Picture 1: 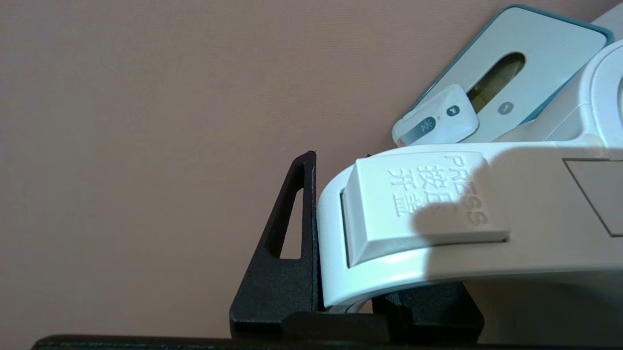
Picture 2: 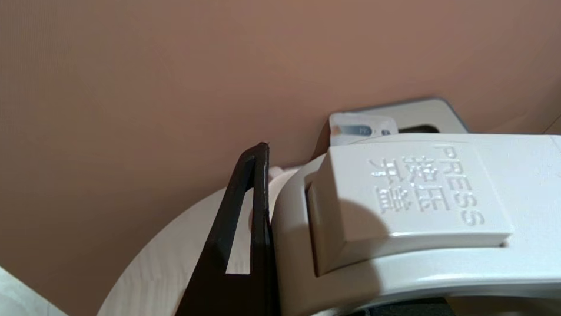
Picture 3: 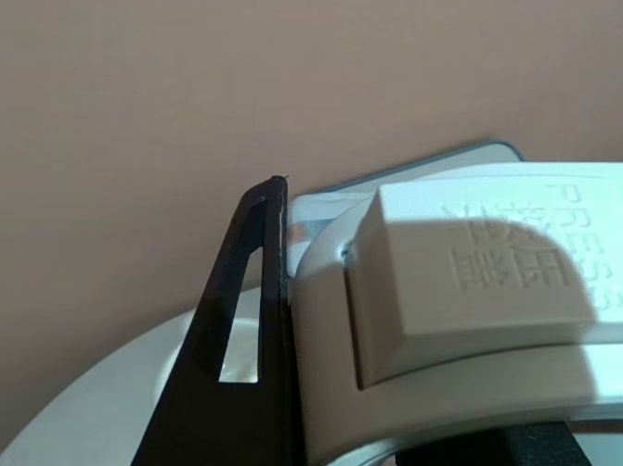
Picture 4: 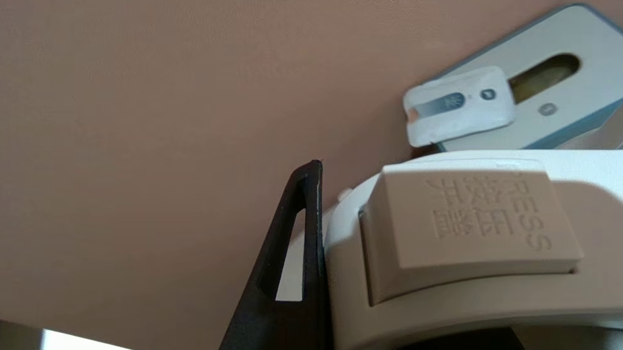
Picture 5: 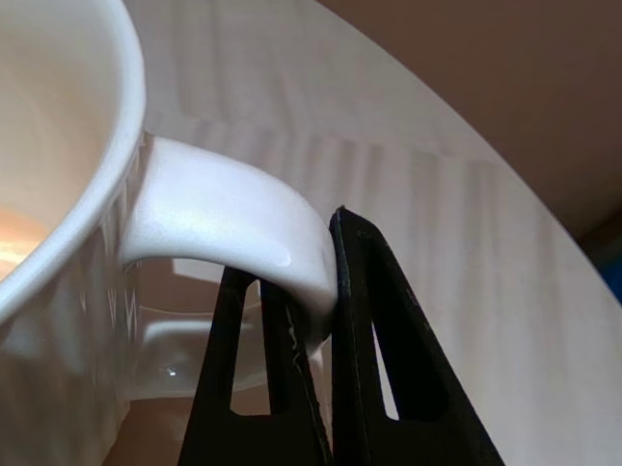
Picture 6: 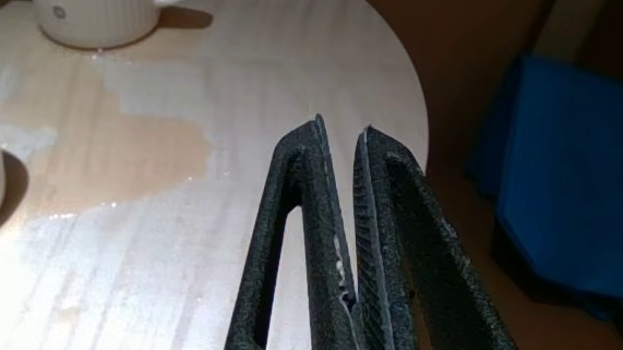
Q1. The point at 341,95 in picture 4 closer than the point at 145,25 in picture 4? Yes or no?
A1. No.

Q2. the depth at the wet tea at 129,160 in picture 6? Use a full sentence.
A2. The wet tea at 129,160 in picture 6 is at a depth of 41.8 cm.

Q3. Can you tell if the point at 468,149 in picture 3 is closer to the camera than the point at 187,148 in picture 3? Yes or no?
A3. No.

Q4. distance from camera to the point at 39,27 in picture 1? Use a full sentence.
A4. The photo places the point at 39,27 in picture 1 at a depth of 22.8 cm.

